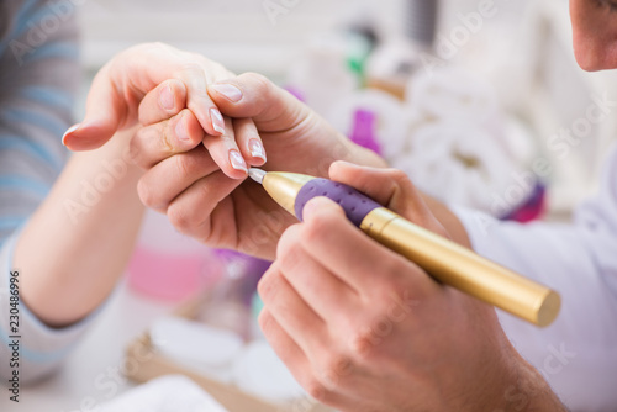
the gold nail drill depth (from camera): 45.5 centimeters
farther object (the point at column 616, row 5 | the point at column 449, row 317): The point at column 616, row 5
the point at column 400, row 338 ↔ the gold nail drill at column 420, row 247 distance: 4.2 centimeters
